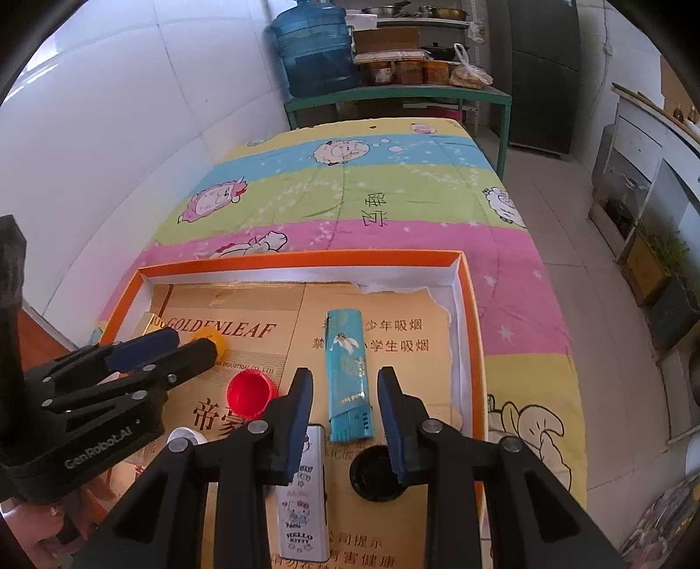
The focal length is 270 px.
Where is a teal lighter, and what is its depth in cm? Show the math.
Pixel: (347, 372)
Edges: (327, 376), (367, 374)
Size in the image = sqrt((367 - 327)^2 + (376 - 374)^2) = 40 px
Actual size ≈ 2.2 cm
Distance from the camera = focal length * actual size / size in the image = 270 * 2.2 / 40 = 14.8 cm
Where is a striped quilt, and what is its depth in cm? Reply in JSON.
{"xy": [350, 197], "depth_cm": 27.2}
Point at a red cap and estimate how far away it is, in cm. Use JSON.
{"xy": [249, 391], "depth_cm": 15.0}
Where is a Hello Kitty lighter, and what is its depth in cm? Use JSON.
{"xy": [302, 494], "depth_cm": 10.8}
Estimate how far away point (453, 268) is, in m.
0.165
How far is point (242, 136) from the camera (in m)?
0.556
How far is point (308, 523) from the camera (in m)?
0.098
